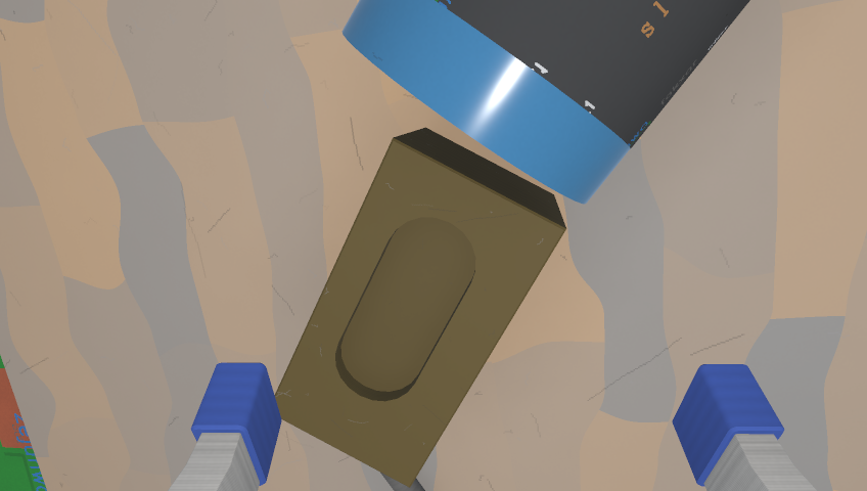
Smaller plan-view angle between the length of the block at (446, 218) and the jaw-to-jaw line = 64 degrees
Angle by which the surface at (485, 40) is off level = 8 degrees
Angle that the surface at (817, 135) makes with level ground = 0 degrees
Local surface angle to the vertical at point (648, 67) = 48 degrees
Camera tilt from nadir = 18 degrees
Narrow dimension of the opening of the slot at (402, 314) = 2.2 centimetres
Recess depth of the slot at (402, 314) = 0.5 centimetres
